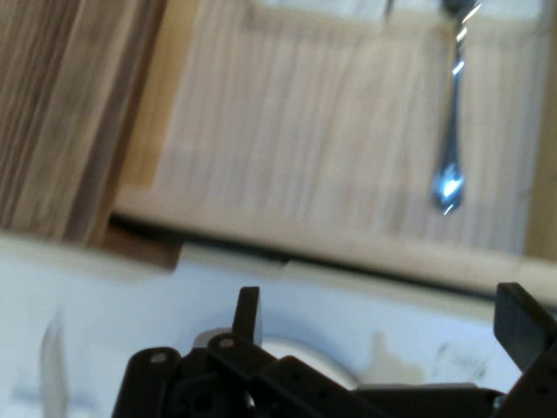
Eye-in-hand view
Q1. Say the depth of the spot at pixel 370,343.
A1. 38.5 cm

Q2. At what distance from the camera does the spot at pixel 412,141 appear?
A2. 39.3 cm

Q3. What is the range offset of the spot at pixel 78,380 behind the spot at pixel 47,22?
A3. 8.1 cm

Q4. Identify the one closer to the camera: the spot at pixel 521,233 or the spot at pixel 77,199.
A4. the spot at pixel 77,199

